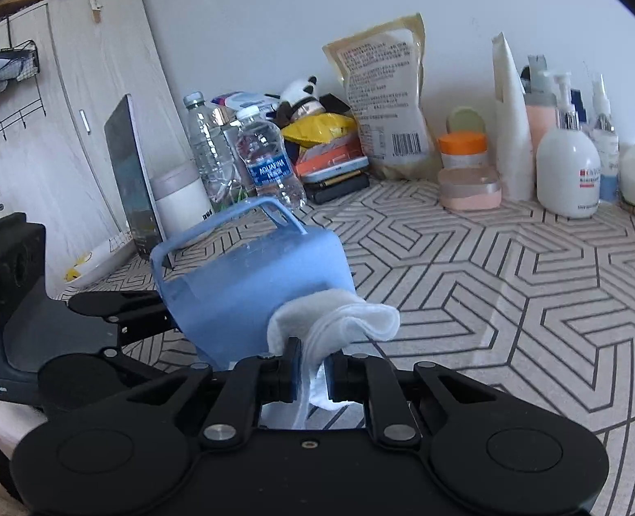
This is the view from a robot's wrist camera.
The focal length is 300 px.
**i need the depth for the spot at (540, 294)
Reply in plain English.**
Maybe 16.8 centimetres.

**which is deeper the spot at (231, 39) or the spot at (507, 296)
Reply in plain English.**
The spot at (231, 39) is the farther one.

**Estimate depth: the spot at (534, 190). Reply in plain English.**
Maybe 27.3 centimetres.

**How far is the spot at (540, 294) away from the spot at (285, 270)? Reply in plain English.**
Somewhere around 17.2 centimetres.

**Would you say the spot at (394, 355) or the spot at (163, 36) is farther from the camera? Reply in plain English.**
I think the spot at (163, 36).

**Looking at this photo, what's the depth of the spot at (285, 270)? Reply in plain English.**
I'd say 16.7 centimetres.

**So how far is the spot at (507, 296) from the spot at (231, 39)? Reply in plain English.**
roughly 83.1 centimetres

**How much distance lies between the spot at (534, 190) and the spot at (394, 355), point to point? Reply in plain English.**
Roughly 26.1 centimetres in a straight line.

